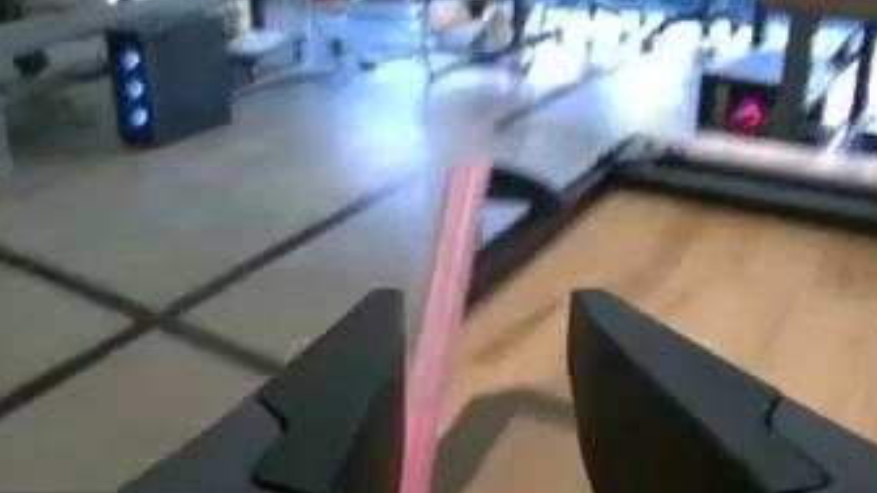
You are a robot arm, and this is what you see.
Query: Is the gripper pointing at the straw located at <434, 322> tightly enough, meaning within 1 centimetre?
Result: nope
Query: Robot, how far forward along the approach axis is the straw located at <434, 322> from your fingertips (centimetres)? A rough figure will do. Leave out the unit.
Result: 4
